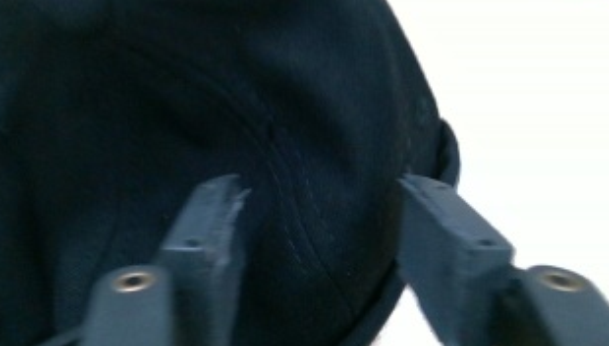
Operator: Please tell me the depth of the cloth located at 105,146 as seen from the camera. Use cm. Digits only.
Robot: 14.0
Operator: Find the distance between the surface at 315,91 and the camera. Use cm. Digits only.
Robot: 12.8
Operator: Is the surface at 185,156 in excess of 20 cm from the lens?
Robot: No.
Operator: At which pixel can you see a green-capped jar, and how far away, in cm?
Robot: Not in the image.
